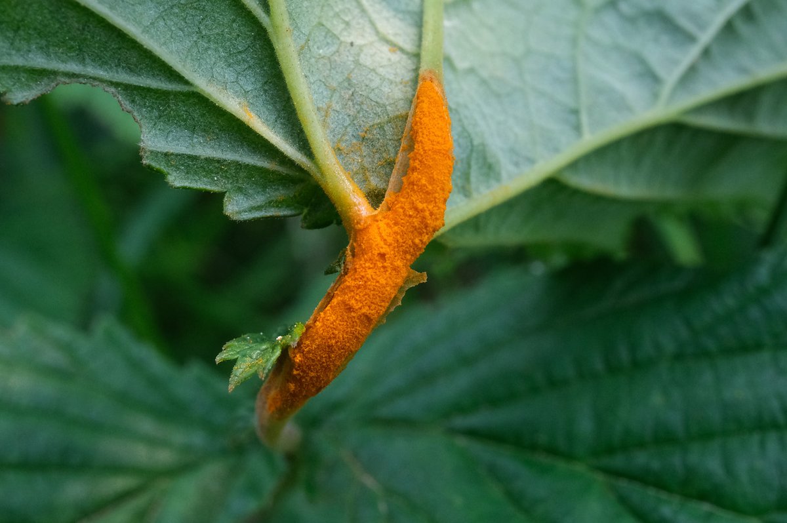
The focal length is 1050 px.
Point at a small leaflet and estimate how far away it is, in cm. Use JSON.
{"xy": [256, 354], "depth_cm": 8.7}
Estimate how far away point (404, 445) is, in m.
0.121
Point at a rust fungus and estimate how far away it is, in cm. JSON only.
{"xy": [370, 260], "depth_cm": 9.0}
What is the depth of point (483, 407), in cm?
12.0
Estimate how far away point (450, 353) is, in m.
0.128
